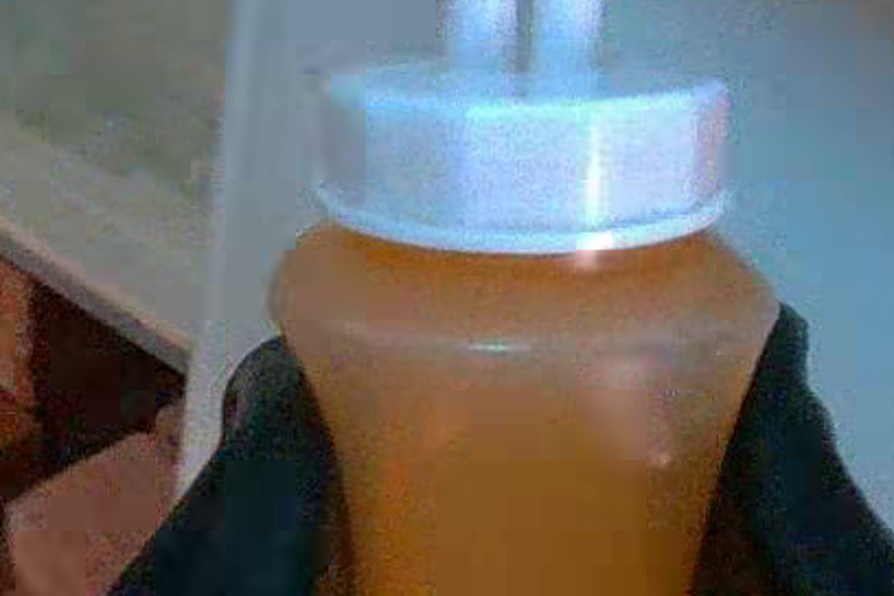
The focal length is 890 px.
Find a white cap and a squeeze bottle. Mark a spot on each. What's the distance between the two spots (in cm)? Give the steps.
White cap: pixel (467, 152), depth ≈ 6.0 cm
Squeeze bottle: pixel (520, 323), depth ≈ 6.2 cm
Difference in the image plane ≈ 1.2 cm
Depth difference = 6.2 − 6.0 = 0.2 cm
Distance = √(difference in the image plane² + depth difference²) = √(1.2² + 0.2²) = 1.2 cm
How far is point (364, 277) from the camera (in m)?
0.067
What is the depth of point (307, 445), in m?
0.068
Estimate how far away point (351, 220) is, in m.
0.068
